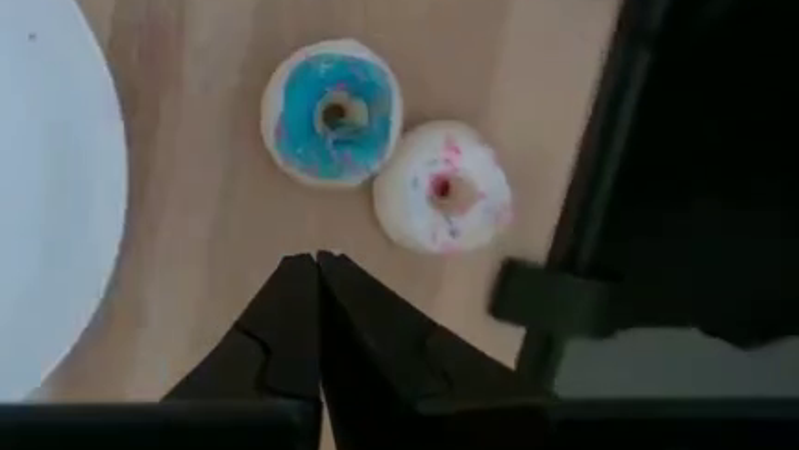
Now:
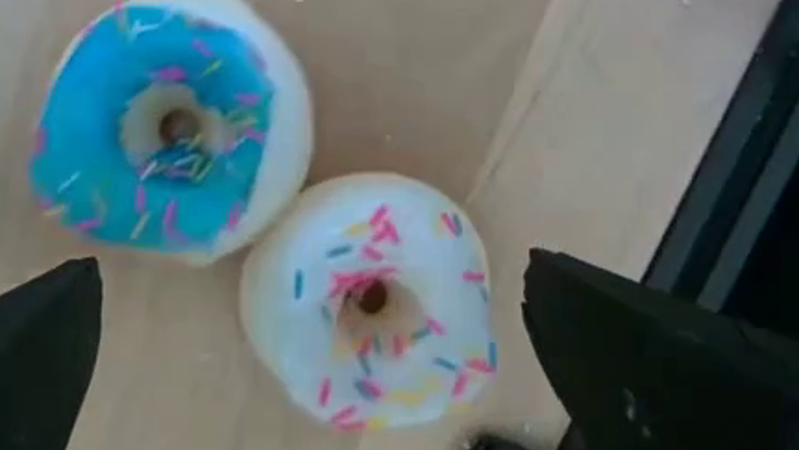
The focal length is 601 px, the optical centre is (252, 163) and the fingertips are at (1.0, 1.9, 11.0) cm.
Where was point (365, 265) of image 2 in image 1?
[446, 168]
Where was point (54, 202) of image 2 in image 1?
[293, 162]
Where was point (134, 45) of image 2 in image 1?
[321, 76]
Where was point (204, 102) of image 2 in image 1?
[351, 98]
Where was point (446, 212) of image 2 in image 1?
[475, 136]
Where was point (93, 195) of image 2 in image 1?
[312, 155]
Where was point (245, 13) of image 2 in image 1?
[362, 47]
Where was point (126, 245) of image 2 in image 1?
[329, 179]
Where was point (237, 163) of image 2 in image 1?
[377, 131]
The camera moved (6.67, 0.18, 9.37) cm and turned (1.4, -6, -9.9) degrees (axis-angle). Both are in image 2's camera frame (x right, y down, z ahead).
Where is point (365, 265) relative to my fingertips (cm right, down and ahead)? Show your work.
Match in image 1: (446, 168)
Lens distortion: small
With the camera's turn undone = (446, 168) rotated by (-1.4, 6, 9.9) degrees = (513, 223)
Shift in x = 513 - 365 = 148 px
Pixels from centre = 513 - 252 = 261 px
Depth = (focal length * move right - pixels from centre * move ahead) / shift = (601 * 6.67 - 261 * 9.37) / 148 = (4008.67 - 2445.57) / 148 = 1563.1 / 148 = 10.6 cm
Right of the camera = (x - centre x) * depth / focal length = (365 - 252) * 10.6 / 601 = 2.0 cm
Down from the camera = (y - centre y) * depth / focal length = (265 - 163) * 10.6 / 601 = 1.8 cm
Offset = (right, down, depth) - fingertips = (2.0, 1.8, 10.6) - (1.0, 1.9, 11.0) = (1.0, -0.1, -0.4) cm
Between the fingers? yes
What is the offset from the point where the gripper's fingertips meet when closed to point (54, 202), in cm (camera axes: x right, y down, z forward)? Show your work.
Match in image 1: (293, 162)
Lens distortion: small
With the camera's turn undone = (293, 162) rotated by (-1.4, 6, 9.9) degrees = (355, 189)
Shift in x = 355 - 54 = 301 px
Pixels from centre = 355 - 252 = 103 px
Depth = (focal length * move right - pixels from centre * move ahead) / shift = (601 * 6.67 - 103 * 9.37) / 301 = (4008.67 - 965.11) / 301 = 3043.56 / 301 = 10.1 cm
Right of the camera = (x - centre x) * depth / focal length = (54 - 252) * 10.1 / 601 = -3.3 cm
Down from the camera = (y - centre y) * depth / focal length = (202 - 163) * 10.1 / 601 = 0.7 cm
Offset = (right, down, depth) - fingertips = (-3.3, 0.7, 10.1) - (1.0, 1.9, 11.0) = (-4.3, -1.2, -0.9) cm
Between the fingers? maybe
